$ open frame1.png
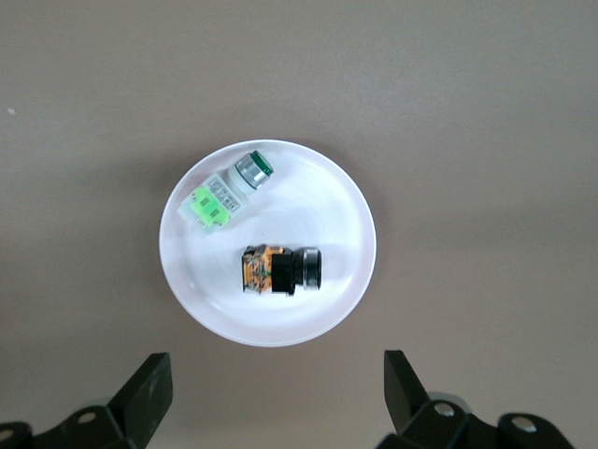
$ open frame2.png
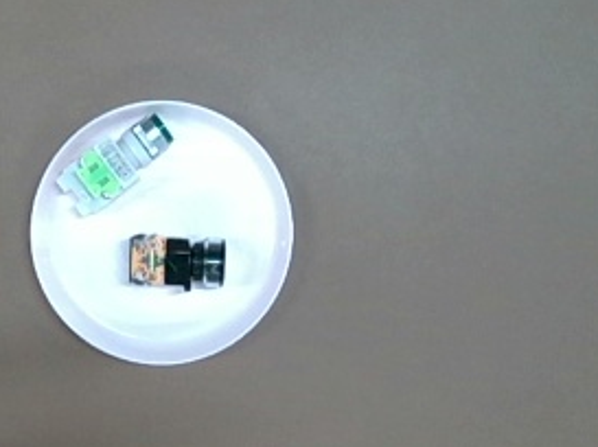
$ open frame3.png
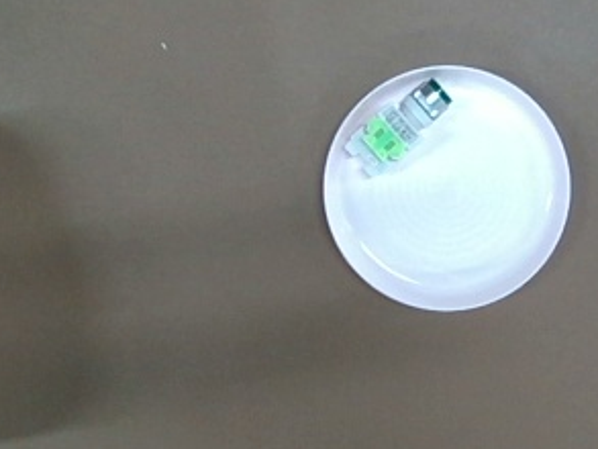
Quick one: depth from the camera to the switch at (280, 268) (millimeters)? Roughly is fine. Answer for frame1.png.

304 mm from the camera.

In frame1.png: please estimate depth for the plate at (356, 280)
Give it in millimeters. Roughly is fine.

I'd say 324 mm.

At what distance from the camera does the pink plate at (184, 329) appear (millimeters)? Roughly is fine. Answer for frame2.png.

The camera is 611 mm from the pink plate at (184, 329).

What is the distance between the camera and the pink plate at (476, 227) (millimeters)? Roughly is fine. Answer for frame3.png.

About 594 mm from the camera.

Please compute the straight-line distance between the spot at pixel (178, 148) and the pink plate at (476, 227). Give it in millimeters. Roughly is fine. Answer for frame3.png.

roughly 237 mm

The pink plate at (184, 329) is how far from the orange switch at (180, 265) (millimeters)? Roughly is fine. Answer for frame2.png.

Around 49 mm.

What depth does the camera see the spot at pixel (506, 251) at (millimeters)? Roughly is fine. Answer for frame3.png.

Close to 593 mm.

